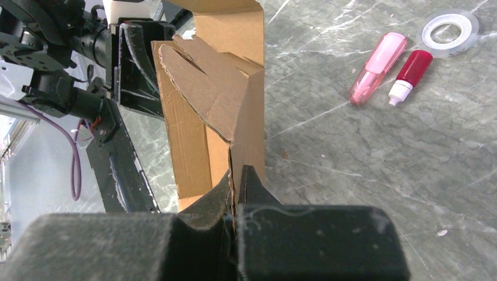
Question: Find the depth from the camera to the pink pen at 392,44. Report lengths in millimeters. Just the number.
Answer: 272

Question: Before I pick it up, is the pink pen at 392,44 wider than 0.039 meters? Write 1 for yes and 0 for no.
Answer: 0

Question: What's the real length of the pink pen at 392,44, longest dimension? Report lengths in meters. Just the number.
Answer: 0.087

